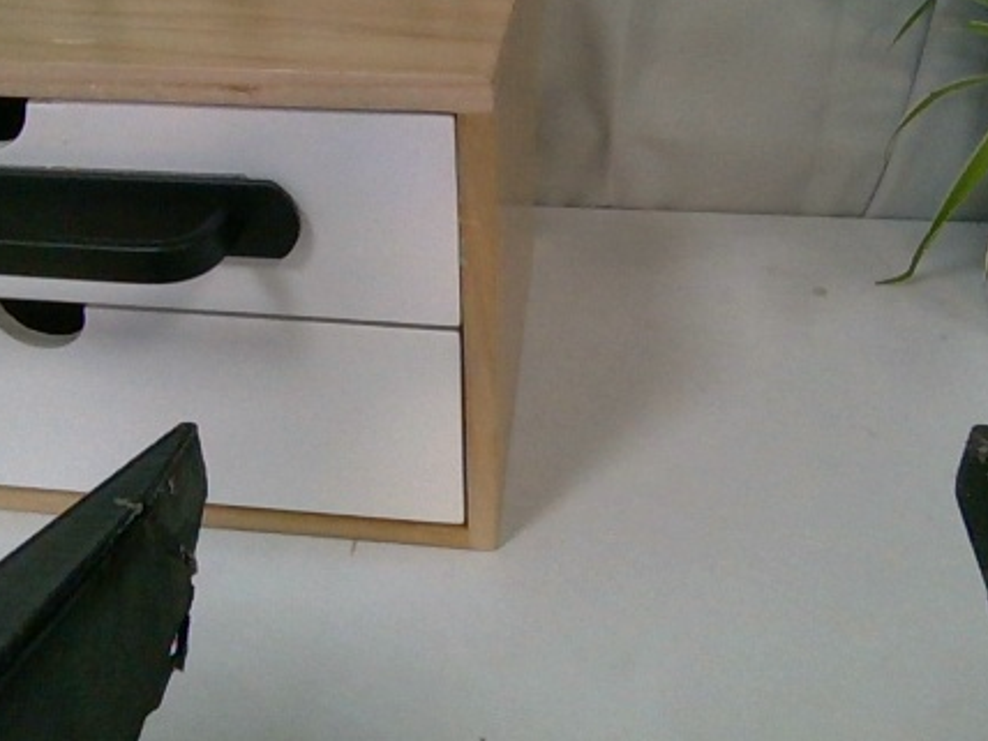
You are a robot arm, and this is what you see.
The drawer at (363, 204) lies roughly 203 mm from the fingertips.
